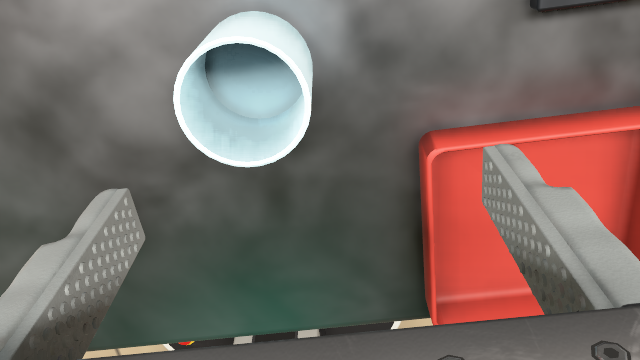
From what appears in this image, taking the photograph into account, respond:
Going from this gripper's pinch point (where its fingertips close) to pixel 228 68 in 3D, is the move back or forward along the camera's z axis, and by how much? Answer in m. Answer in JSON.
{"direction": "forward", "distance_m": 0.090}

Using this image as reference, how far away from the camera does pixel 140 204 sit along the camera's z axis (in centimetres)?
29.4

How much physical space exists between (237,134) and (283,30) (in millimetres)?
53

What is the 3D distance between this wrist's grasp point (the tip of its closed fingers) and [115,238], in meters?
0.059

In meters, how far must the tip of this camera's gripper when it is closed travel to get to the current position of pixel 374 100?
0.115

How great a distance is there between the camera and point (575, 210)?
0.391 feet

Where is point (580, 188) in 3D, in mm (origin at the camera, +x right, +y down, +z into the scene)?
(145, 5, 286)

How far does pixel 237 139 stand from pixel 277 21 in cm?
5.7

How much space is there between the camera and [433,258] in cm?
28.0

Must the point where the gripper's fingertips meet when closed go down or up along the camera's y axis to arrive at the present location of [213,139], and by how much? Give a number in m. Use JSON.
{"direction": "up", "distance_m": 0.023}

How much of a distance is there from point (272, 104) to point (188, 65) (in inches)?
2.68

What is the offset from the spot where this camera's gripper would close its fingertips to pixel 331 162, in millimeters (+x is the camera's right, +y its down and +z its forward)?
(11, -14, 117)

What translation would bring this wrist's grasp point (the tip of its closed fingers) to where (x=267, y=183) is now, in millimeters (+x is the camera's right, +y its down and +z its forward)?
(-25, -3, 123)

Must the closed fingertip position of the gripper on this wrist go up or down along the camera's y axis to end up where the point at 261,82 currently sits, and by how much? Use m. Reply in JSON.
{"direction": "up", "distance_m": 0.054}

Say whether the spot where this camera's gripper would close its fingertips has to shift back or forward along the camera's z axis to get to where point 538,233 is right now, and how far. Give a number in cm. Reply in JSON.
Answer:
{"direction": "back", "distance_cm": 4.8}

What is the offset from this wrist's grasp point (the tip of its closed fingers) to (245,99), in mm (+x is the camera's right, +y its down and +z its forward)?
(-34, -46, 97)

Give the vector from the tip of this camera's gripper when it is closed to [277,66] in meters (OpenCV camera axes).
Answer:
(-0.017, -0.061, 0.089)

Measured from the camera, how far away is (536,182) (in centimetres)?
13.3

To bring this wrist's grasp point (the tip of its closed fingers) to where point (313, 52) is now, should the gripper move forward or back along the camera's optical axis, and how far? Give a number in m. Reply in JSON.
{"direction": "forward", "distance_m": 0.088}

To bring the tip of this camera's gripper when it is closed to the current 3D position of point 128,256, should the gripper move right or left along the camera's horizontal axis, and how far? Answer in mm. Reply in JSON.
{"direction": "left", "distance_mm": 54}
